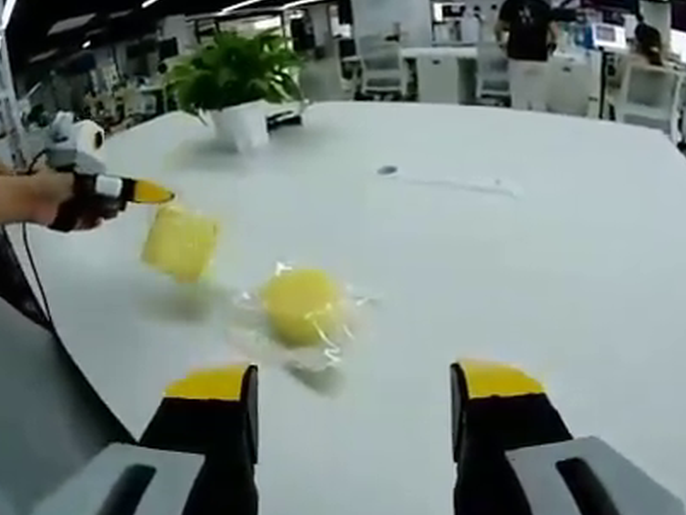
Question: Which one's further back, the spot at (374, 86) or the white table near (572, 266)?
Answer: the spot at (374, 86)

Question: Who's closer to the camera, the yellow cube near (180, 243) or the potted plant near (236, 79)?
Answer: the yellow cube

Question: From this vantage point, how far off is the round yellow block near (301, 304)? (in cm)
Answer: about 33.7 cm

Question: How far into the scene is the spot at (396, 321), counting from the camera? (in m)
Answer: about 0.356 m

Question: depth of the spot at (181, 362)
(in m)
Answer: about 0.338 m

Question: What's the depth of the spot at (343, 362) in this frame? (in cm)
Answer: about 32.2 cm

